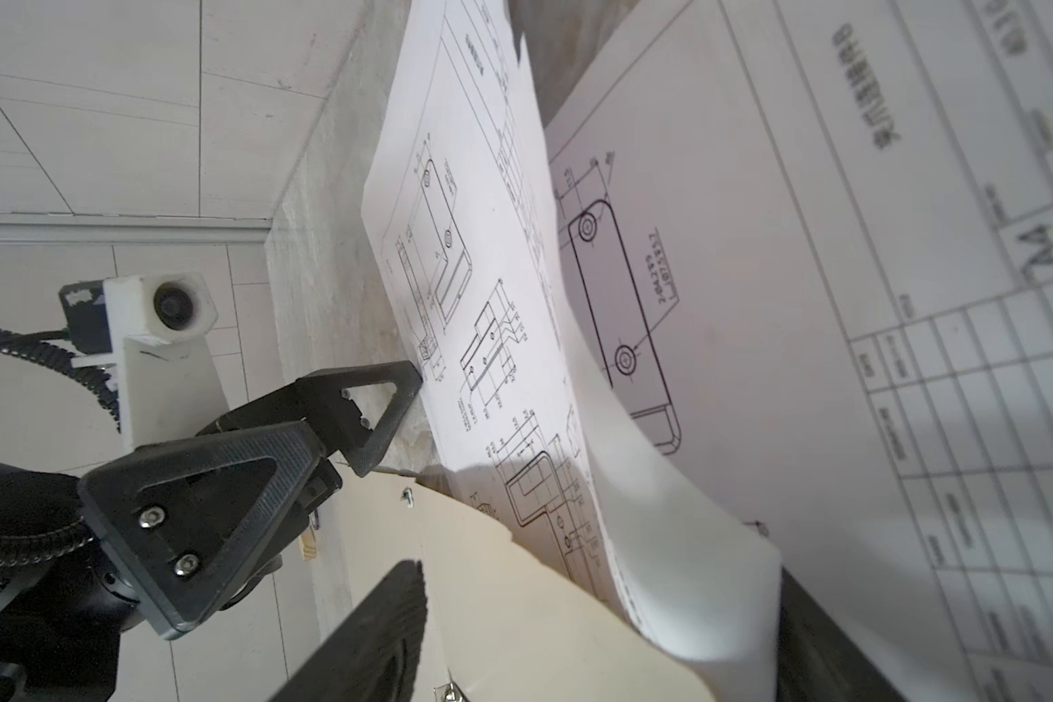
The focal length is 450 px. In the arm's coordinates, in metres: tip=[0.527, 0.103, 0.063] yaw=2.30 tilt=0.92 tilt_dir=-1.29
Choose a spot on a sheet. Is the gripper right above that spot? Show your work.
Sheet: at (907, 218)
Where the gripper would land: (695, 516)
Gap right in the image ~ 0.044 m
Gap up in the image ~ 0.068 m
Image right, in the arm's axes = (cos(yaw), sin(yaw)) = (cos(2.30), sin(2.30)) = (-0.666, 0.746)
Image up, in the arm's axes = (-sin(yaw), cos(yaw)) = (-0.746, -0.666)
Move = gap right * image right + gap up * image up = 0.044 * (-0.666, 0.746) + 0.068 * (-0.746, -0.666) = (-0.080, -0.012) m
Target = tip + move = (0.527, 0.103) + (-0.080, -0.012) = (0.447, 0.091) m
Length of the move = sqrt((-0.080)**2 + (-0.012)**2) = 0.081 m
Lined up (within 0.02 m)? 0.081 >= 0.02, so no
